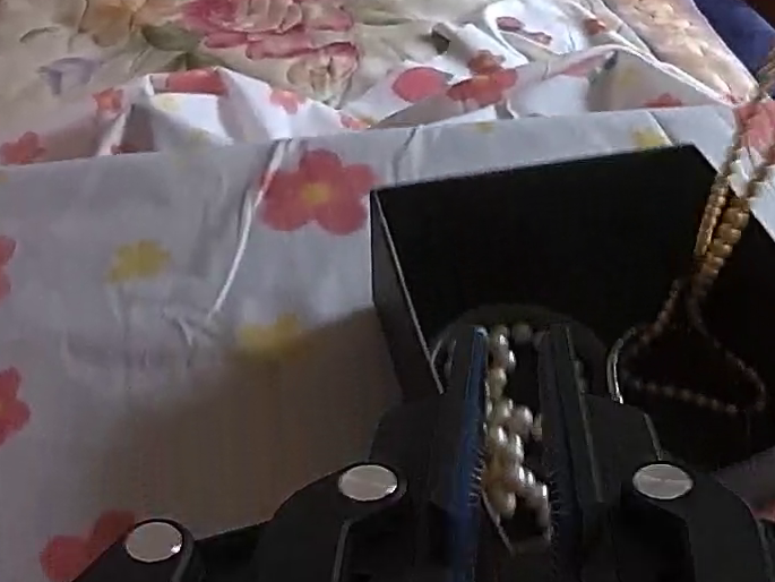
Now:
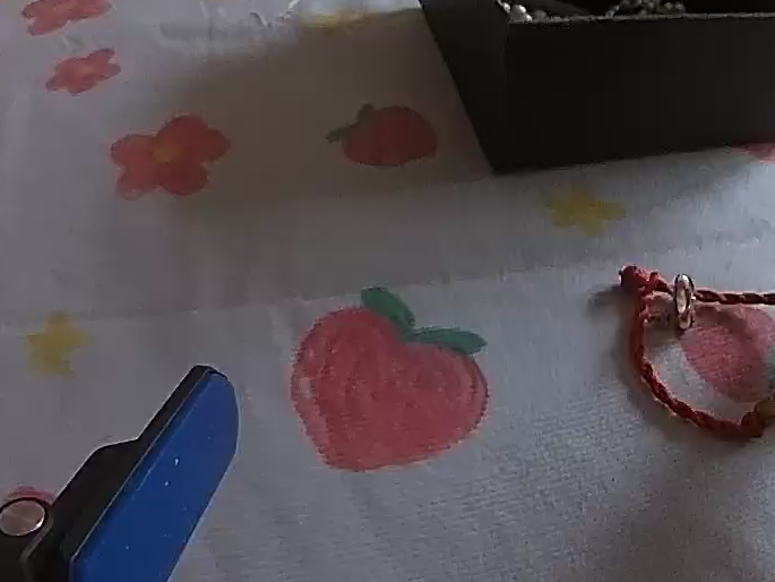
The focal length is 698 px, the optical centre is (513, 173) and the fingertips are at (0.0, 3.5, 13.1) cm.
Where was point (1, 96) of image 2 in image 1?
out of view
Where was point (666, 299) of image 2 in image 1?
out of view
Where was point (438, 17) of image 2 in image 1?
[394, 330]
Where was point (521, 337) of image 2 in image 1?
out of view
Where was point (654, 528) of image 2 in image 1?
out of view
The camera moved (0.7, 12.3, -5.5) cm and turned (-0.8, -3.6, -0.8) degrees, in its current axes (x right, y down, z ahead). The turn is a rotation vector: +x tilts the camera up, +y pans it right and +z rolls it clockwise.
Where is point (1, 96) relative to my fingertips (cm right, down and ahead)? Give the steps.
Match in image 1: out of view, so can't triangulate
Depth by eye ≈ 23.6 cm
Right of the camera ≈ -21.7 cm
Down from the camera ≈ -3.3 cm
Offset = (right, down, depth) − fingertips = (-21.7, -3.3, 23.6) − (0.0, 3.5, 13.1) = (-21.7, -6.8, 10.5) cm
Would the fingertips close on that exact spot? no
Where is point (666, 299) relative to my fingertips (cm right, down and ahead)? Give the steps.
Match in image 1: out of view, so can't triangulate
Depth by eye ≈ 19.5 cm
Right of the camera = (x − centre x) × depth ÷ focal length = (666 − 513) × 19.5 ÷ 698 = 4.3 cm
Down from the camera = (y − centre y) × depth ÷ focal length = (299 − 173) × 19.5 ÷ 698 = 3.5 cm
Offset = (right, down, depth) − fingertips = (4.3, 3.5, 19.5) − (0.0, 3.5, 13.1) = (4.3, 0.0, 6.4) cm
Would the fingertips close on that exact spot? no
